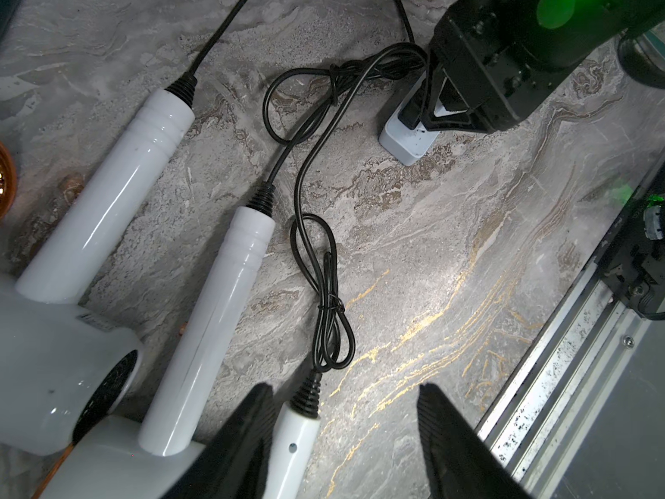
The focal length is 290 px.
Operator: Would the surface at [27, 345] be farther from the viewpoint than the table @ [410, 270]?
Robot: No.
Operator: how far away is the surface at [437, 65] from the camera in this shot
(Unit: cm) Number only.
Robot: 18.2
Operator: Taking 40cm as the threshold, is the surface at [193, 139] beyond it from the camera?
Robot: No.
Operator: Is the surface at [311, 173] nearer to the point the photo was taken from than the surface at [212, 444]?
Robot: No.
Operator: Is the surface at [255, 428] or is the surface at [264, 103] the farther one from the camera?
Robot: surface at [264, 103]
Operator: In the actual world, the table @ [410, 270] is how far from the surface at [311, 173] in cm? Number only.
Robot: 12.6
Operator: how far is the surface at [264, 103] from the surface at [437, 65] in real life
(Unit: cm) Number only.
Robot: 13.6
